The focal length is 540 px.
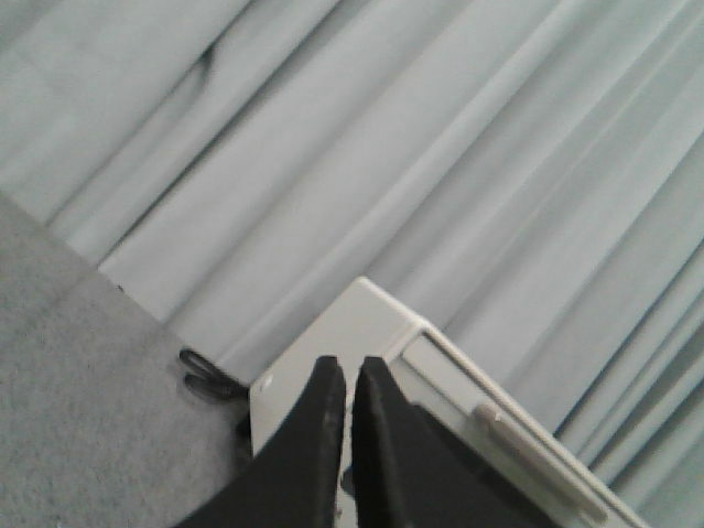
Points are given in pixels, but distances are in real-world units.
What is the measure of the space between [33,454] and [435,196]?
521 mm

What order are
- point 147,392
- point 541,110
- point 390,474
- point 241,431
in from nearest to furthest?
point 390,474 < point 147,392 < point 241,431 < point 541,110

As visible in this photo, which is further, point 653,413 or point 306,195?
point 653,413

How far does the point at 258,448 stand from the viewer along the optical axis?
0.433m

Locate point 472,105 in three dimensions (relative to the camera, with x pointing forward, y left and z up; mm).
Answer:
(659, -147, 194)

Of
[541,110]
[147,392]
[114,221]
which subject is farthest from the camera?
[541,110]

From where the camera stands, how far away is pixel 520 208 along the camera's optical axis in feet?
2.311

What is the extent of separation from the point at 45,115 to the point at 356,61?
0.343 meters

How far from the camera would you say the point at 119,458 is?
1.231ft

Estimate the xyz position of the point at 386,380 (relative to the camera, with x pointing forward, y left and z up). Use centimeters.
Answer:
(9.9, -0.6, -2.1)

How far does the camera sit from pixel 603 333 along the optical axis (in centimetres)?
74.4

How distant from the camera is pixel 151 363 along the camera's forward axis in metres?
0.552

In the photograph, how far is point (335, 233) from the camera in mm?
659

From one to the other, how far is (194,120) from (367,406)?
0.569m

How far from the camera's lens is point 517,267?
2.372ft

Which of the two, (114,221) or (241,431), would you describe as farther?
(114,221)

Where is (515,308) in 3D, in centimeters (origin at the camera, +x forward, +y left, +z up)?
(71.3, -21.3, -5.7)

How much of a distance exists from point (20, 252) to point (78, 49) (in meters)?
0.223

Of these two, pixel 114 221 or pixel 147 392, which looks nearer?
pixel 147 392

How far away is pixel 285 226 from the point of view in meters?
0.650

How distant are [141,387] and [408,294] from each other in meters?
0.335

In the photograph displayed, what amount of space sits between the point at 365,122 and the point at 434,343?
1.117ft

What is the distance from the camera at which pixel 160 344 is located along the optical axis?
2.004 feet
